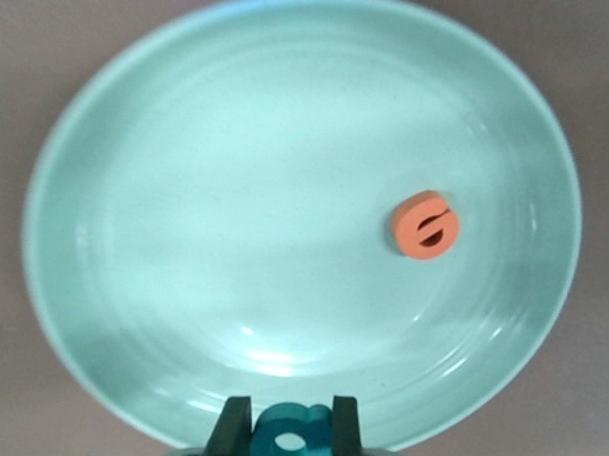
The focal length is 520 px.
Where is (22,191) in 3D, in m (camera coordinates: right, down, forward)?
(-0.104, -0.013, 0.196)

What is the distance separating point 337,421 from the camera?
0.456 feet

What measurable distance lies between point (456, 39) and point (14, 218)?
0.169 metres

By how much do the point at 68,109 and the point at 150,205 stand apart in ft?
0.139

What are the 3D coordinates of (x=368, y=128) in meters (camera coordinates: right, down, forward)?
(0.023, -0.036, 0.187)

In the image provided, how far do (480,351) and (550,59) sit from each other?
0.122m

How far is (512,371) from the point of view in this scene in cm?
21.4

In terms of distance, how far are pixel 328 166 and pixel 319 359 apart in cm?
9.3

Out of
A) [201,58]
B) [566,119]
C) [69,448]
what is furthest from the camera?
[69,448]

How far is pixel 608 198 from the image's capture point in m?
0.209

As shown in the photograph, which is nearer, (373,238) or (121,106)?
(121,106)

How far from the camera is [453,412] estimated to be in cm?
22.8

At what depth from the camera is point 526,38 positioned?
0.585 feet

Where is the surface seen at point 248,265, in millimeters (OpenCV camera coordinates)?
(-22, 15, 211)

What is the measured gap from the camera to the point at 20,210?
7.84 inches

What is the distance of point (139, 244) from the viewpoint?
0.663 feet

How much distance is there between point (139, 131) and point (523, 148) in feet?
0.439

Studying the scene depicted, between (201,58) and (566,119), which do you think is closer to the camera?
(201,58)

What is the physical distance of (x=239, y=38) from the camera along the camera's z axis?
6.45 inches

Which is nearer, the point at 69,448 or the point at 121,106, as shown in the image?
the point at 121,106

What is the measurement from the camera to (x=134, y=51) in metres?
0.148

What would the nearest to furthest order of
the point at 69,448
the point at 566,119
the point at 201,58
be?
the point at 201,58 < the point at 566,119 < the point at 69,448
